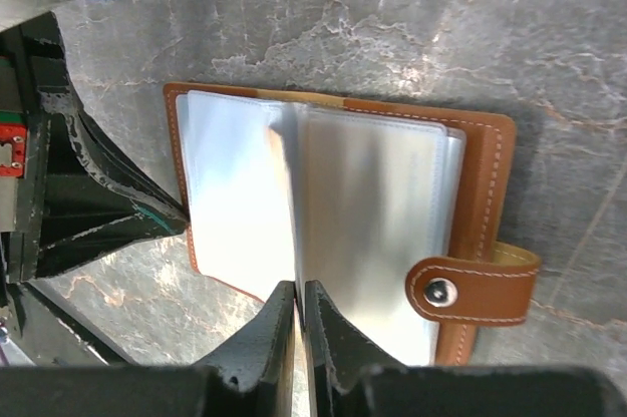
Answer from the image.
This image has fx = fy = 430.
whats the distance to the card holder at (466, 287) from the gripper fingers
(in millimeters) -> Around 54 mm.
